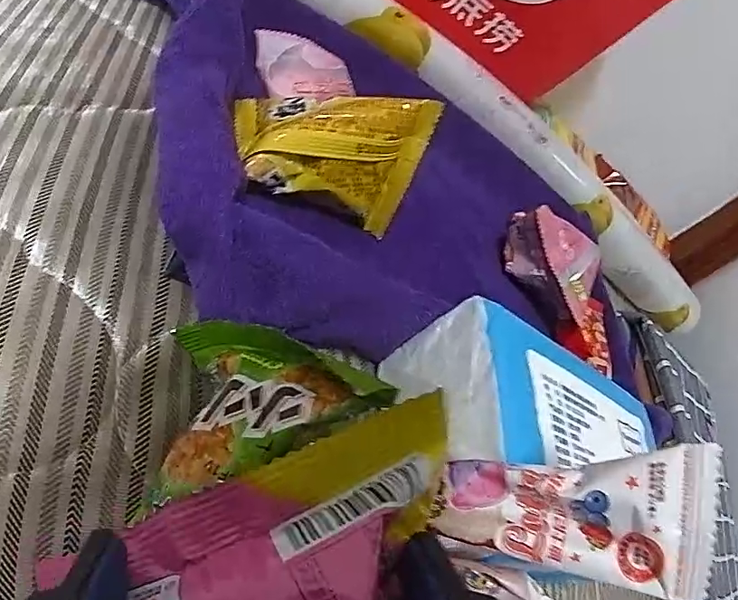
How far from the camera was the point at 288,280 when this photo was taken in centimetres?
16.6

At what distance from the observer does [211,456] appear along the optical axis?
11.3 cm

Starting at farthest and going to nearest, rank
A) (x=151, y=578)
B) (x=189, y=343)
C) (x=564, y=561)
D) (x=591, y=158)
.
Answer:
1. (x=591, y=158)
2. (x=189, y=343)
3. (x=564, y=561)
4. (x=151, y=578)

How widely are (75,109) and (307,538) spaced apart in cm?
18.6

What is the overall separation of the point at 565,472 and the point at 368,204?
15.0 centimetres

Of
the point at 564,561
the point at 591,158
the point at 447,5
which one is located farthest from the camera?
the point at 591,158

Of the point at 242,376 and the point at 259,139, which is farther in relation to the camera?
the point at 259,139

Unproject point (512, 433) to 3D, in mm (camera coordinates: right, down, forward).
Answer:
(46, 40, 166)

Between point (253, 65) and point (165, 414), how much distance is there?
0.20 m

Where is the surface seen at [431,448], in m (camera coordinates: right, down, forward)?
(0.013, 0.029, 0.109)

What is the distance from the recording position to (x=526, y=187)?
16.60 inches

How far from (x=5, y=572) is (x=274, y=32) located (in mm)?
286

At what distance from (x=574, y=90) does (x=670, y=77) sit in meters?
0.13

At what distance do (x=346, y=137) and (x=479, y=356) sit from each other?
0.324ft

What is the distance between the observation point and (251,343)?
133mm

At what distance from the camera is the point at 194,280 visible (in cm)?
15.5

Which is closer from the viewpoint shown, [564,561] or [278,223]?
[564,561]

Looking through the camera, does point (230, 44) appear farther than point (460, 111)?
No

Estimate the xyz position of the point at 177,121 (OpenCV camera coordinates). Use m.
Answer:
(-0.059, -0.060, 0.167)

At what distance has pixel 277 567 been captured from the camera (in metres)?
0.09

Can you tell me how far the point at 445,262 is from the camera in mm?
307

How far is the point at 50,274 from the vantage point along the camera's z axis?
150mm

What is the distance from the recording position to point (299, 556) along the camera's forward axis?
91mm
